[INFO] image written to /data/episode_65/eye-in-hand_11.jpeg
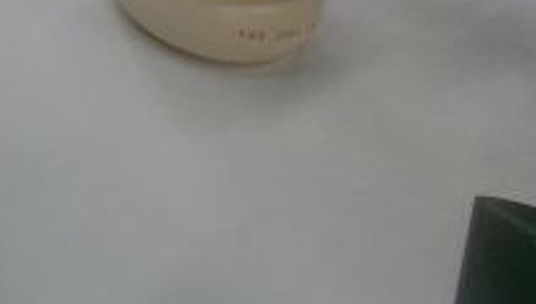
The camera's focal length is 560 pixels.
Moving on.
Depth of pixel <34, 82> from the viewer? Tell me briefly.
About 20.3 cm.
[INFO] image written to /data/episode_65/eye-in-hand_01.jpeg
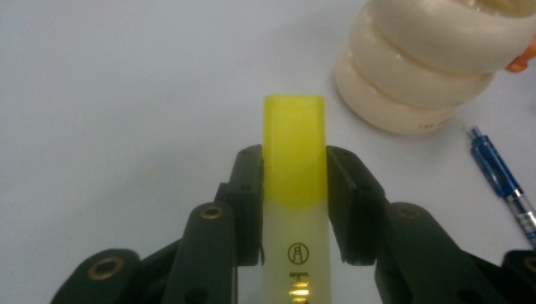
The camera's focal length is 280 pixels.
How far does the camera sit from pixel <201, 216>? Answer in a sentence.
It's 6.8 cm away.
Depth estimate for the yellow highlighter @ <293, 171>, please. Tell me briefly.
Roughly 8.9 cm from the viewpoint.
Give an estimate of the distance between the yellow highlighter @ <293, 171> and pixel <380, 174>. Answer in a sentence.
It comes to 13.1 cm.
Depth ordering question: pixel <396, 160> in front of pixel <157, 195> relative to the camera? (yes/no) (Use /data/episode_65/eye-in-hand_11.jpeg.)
no
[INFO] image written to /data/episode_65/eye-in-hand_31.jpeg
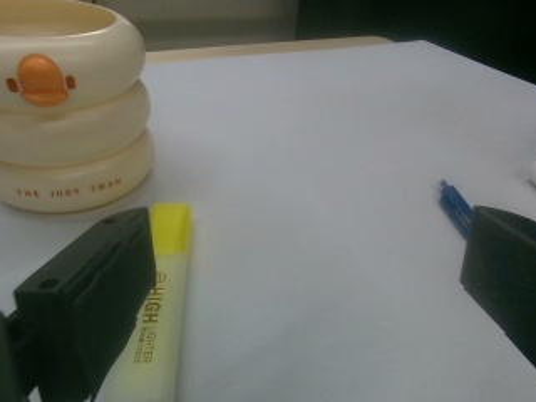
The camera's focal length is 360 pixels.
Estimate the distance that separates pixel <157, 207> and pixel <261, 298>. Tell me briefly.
About 8.2 cm, straight-line.
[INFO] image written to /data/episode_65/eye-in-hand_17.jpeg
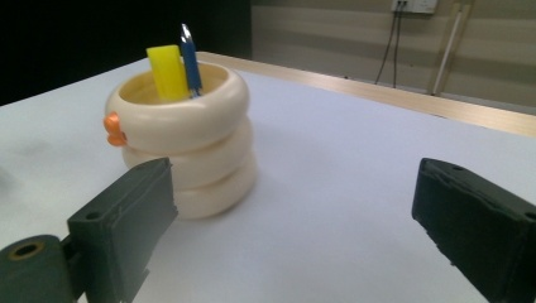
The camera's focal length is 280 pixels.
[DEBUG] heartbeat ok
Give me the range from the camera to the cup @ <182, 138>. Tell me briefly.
About 16.9 cm.
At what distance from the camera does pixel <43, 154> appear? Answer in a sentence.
I'd estimate 30.6 cm.
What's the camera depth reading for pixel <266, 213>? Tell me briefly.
Looks like 21.9 cm.
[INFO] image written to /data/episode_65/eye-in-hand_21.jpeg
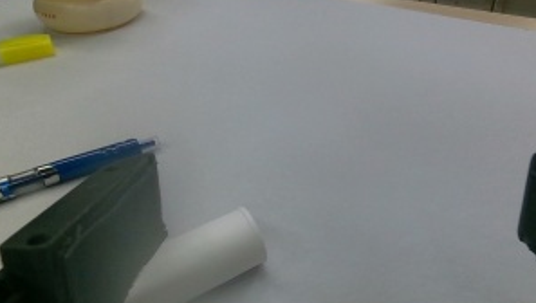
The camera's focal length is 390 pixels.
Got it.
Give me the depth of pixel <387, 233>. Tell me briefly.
Looks like 17.4 cm.
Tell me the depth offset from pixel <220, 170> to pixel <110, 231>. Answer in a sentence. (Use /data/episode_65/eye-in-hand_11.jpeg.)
That's about -3.7 cm.
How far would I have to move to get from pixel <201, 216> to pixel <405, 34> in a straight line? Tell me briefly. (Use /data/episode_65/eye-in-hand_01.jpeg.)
Approximately 15.0 cm.
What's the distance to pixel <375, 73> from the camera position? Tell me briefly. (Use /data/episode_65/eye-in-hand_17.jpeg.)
Close to 140.6 cm.
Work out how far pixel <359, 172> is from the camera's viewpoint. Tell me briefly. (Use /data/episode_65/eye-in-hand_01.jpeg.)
7.9 cm or so.
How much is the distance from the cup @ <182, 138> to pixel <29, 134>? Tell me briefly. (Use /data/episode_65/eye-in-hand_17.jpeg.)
Estimated: 30.4 cm.
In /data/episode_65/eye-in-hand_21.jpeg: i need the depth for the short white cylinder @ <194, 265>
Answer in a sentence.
It's about 14.7 cm away.
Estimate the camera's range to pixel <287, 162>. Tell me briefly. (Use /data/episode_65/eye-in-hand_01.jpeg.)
8.8 cm, roughly.
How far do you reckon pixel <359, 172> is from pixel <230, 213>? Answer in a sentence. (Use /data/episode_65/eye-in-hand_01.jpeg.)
My estimate is 3.8 cm.
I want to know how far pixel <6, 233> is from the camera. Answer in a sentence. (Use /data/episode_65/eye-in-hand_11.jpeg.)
That's 15.3 cm.
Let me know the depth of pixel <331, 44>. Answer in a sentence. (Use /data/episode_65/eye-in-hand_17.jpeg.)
It's about 143.9 cm away.
